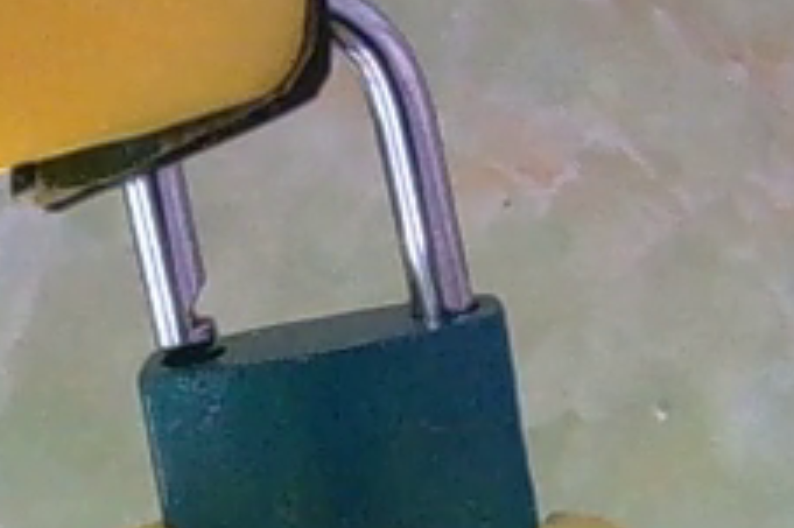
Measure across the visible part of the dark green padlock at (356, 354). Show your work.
Real size ≈ 2.3 cm
Opposite edges: (141, 394), (505, 327)
Apparent size = √((505 − 141)² + (394 − 327)²) = 370 px
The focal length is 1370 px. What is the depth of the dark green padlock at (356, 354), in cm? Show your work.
Depth = focal length × real size ÷ apparent size = 1370 × 2.3 ÷ 370 = 8.5 cm
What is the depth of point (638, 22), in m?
0.24
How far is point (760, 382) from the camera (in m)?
0.22
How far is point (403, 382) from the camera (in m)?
0.08
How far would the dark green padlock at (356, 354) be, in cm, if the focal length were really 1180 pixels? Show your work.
Depth = focal length × real size ÷ apparent size = 1180 × 2.3 ÷ 370 = 7.3 cm
